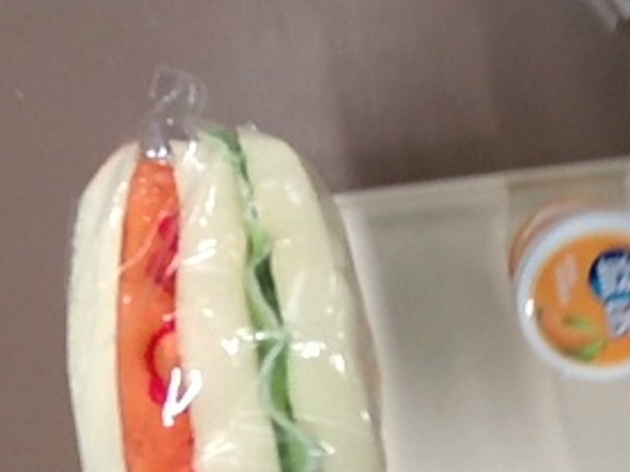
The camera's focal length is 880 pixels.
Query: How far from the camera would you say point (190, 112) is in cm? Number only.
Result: 37.6
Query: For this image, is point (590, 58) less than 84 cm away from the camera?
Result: Yes
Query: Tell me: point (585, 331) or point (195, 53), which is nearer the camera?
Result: point (585, 331)
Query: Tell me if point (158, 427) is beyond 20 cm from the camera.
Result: No
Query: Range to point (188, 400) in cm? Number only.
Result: 13.4
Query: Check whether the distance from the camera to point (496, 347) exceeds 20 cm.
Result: Yes
